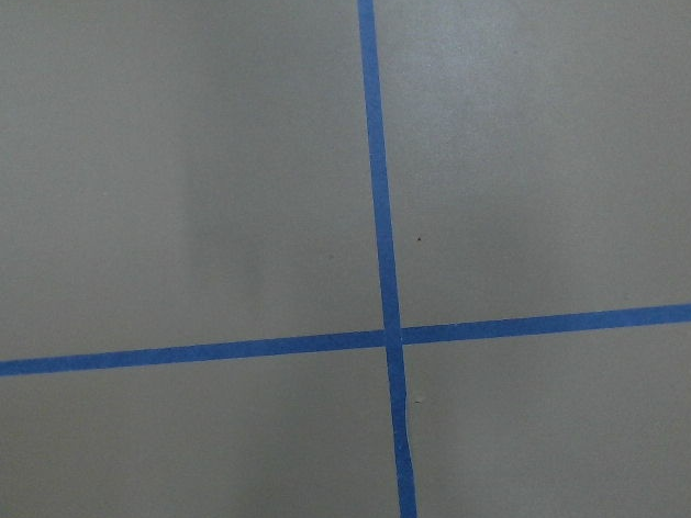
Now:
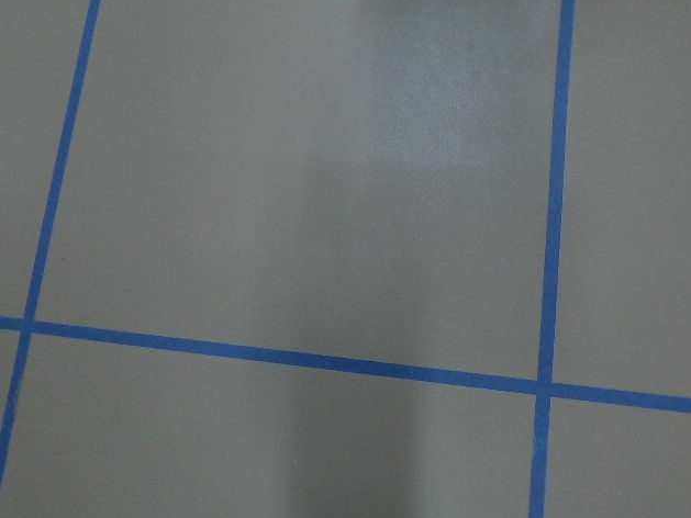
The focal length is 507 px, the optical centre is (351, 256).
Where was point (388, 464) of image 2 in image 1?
out of view
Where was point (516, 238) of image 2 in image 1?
out of view
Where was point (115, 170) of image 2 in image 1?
[452, 111]
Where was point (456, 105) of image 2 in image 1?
out of view
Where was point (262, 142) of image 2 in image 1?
[650, 34]
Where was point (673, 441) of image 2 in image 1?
out of view
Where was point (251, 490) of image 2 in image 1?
out of view
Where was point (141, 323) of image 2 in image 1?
[549, 302]
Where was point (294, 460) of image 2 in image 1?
out of view
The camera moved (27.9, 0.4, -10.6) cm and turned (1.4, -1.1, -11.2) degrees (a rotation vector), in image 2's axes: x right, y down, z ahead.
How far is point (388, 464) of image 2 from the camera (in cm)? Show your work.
In image 1: out of view, so can't triangulate
Depth by eye ≈ 36.2 cm
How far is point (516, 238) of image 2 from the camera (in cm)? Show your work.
In image 1: out of view, so can't triangulate
Depth by eye ≈ 37.3 cm
